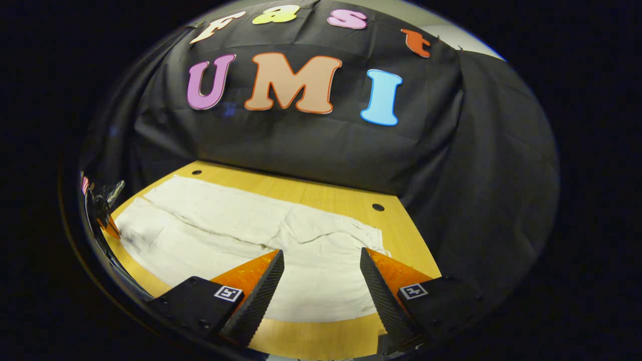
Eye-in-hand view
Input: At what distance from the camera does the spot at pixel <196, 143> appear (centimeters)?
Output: 60.7 cm
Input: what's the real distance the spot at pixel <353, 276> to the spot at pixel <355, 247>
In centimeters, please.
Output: 10.0 cm
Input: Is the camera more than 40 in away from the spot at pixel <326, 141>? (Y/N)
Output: N
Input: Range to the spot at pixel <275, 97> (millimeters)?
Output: 517 mm
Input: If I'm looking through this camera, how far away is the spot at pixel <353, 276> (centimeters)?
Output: 29.6 cm
